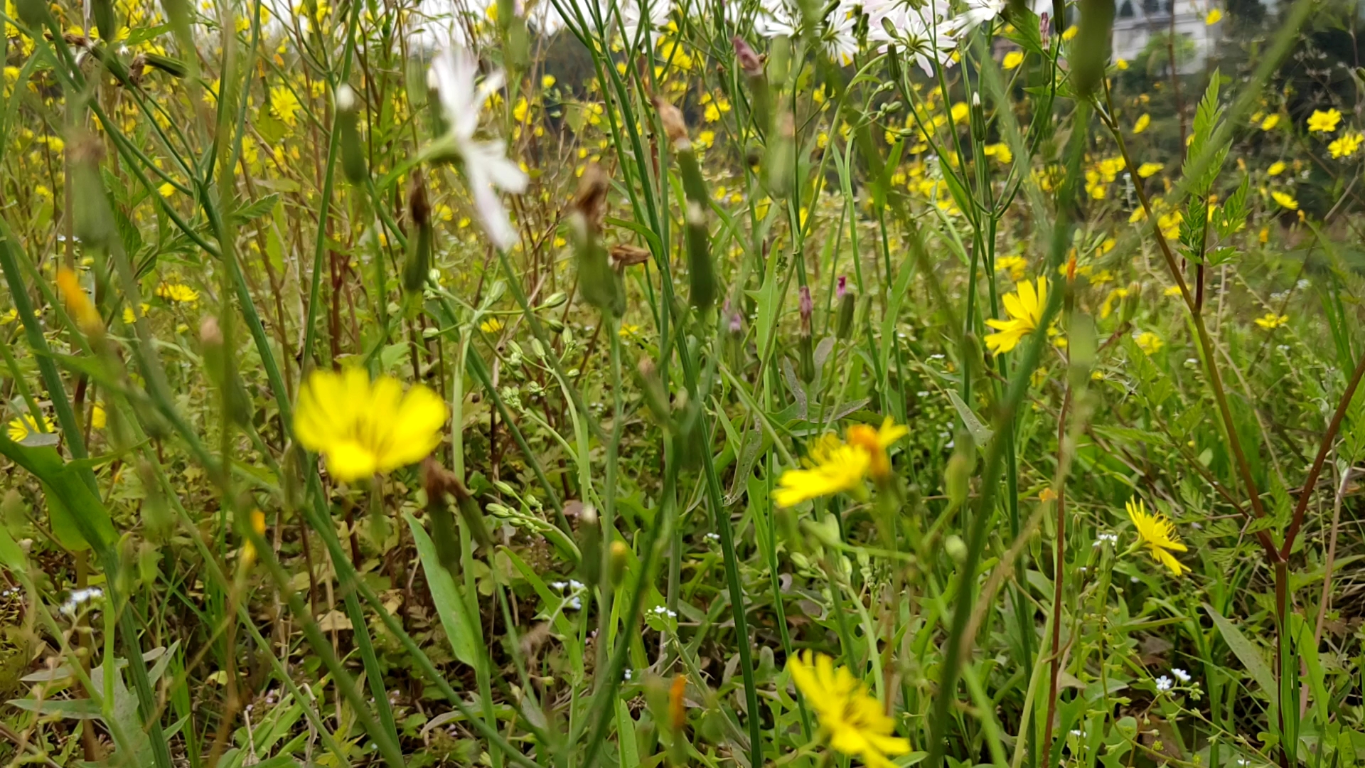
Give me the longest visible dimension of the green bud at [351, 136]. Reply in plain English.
The span of the green bud at [351, 136] along its longest direction is 16 millimetres.
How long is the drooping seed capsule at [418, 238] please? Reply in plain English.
The longest visible dimension of the drooping seed capsule at [418, 238] is 19 millimetres.
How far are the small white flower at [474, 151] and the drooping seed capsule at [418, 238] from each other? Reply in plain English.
As the crow flies, the small white flower at [474, 151] to the drooping seed capsule at [418, 238] is 28 millimetres.
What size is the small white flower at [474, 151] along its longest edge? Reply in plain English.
From one end to the other, the small white flower at [474, 151] is roughly 29 millimetres.
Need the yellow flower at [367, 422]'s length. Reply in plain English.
At full length, the yellow flower at [367, 422] measures close to 18 millimetres.
